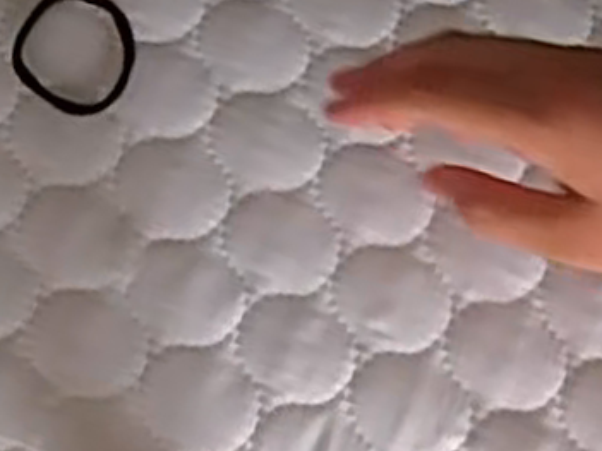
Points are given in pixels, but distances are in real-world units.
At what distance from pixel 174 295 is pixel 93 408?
48 mm

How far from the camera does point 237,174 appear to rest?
0.466 m

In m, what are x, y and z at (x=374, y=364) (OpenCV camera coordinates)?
(0.025, 0.048, 0.457)

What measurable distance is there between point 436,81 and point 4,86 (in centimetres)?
16.7

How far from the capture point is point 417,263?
1.524 feet

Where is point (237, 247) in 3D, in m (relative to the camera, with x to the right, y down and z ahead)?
(-0.023, 0.008, 0.461)

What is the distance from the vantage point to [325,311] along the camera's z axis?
0.458m

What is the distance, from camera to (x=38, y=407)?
0.443 m

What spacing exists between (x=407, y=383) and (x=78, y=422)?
0.114m

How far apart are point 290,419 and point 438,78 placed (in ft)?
0.435

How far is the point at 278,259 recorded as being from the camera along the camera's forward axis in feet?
1.513

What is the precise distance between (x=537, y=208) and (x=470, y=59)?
5.0cm

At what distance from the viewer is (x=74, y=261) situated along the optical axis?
45.5 centimetres

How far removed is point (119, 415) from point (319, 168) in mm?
113

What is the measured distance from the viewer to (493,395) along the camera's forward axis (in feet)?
1.499

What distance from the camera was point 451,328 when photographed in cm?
46.2

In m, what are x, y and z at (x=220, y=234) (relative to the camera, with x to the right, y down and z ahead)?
(-0.029, 0.003, 0.462)

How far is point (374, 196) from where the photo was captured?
1.534ft
